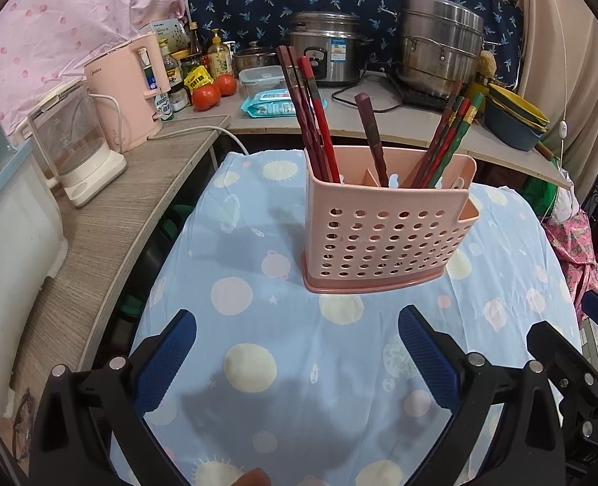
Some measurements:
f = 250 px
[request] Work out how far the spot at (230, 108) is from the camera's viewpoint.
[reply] 58.0 centimeters
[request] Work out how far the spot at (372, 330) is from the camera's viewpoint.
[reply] 24.2 centimeters
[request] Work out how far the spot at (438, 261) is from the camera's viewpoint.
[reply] 25.7 centimeters
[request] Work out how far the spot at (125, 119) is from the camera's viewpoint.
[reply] 37.9 centimeters
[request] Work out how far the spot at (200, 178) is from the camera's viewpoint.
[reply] 47.0 centimeters
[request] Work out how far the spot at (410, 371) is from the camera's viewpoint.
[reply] 21.2 centimeters
